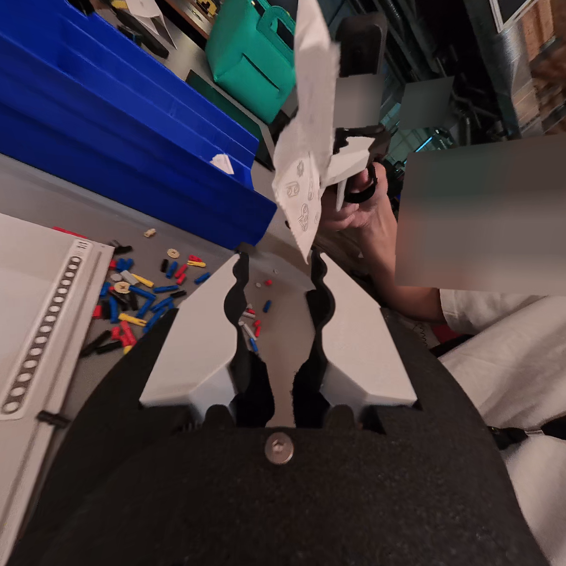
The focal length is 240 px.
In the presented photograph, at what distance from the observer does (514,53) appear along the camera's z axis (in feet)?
9.402

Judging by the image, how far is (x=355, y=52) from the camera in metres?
0.223

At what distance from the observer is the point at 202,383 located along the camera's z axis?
6.6 cm

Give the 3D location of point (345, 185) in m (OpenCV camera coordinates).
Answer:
(0.061, -0.094, 0.229)

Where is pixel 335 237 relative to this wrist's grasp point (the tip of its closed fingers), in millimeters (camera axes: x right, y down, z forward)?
(696, -587, 3004)

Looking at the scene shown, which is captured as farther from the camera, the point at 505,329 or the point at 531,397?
the point at 505,329

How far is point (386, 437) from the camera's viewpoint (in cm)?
5.2

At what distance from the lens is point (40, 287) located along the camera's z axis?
17.3 centimetres

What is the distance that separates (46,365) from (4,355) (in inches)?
0.80

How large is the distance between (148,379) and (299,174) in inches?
4.51

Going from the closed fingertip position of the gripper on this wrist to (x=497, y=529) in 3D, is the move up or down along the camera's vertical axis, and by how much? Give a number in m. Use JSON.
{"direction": "down", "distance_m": 0.058}

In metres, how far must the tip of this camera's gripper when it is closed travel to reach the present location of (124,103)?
0.392

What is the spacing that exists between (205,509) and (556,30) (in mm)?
5870

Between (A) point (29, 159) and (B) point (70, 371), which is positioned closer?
(B) point (70, 371)

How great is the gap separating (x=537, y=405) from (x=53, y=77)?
1.800 ft

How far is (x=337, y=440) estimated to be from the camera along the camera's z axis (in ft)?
0.167

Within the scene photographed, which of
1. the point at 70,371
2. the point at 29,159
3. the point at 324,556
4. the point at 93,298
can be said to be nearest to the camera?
the point at 324,556

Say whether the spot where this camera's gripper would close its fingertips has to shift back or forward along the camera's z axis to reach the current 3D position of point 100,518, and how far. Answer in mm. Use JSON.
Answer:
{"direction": "back", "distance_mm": 112}

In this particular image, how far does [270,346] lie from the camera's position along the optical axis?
0.944 feet

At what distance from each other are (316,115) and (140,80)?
1.237 ft

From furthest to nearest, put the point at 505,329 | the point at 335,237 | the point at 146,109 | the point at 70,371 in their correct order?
the point at 335,237 > the point at 146,109 > the point at 505,329 > the point at 70,371

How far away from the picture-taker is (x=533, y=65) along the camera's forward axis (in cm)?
342.9

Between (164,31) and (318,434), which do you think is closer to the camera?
(318,434)

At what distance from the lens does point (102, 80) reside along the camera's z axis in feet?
1.071

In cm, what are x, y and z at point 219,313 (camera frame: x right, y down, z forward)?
(-2.4, 1.2, 9.0)

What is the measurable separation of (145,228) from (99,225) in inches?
1.75

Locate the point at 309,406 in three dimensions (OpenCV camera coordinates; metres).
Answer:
(0.029, 0.132, 0.255)
